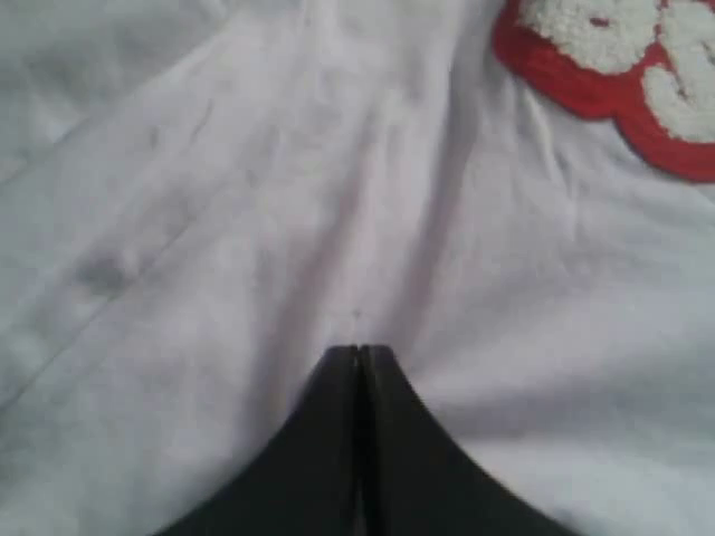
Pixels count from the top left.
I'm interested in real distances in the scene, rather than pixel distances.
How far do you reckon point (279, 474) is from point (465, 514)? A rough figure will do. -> 1 inch
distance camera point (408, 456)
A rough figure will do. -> 3 inches
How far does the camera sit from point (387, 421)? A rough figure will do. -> 3 inches
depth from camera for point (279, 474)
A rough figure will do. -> 3 inches
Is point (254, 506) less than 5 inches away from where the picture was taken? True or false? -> True
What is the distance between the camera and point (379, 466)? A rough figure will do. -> 3 inches
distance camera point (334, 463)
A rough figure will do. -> 3 inches
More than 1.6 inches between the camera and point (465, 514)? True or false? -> True
